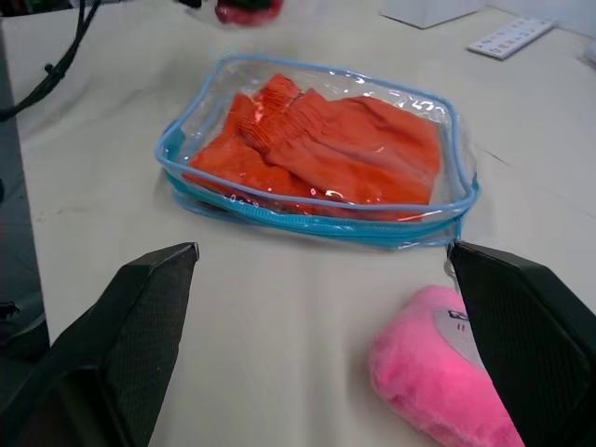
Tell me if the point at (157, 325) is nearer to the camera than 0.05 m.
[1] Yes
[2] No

[2]

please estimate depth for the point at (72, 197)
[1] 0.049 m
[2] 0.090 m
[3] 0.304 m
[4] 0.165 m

[3]

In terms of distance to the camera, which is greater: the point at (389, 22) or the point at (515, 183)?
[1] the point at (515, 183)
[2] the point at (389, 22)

[2]

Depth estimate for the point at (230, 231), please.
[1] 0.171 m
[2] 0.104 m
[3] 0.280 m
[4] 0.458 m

[3]

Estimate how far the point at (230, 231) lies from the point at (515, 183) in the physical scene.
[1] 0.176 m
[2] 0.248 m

[2]

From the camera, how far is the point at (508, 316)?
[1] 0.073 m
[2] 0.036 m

[1]

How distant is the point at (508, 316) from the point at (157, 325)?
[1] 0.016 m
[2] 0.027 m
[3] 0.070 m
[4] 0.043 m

[3]

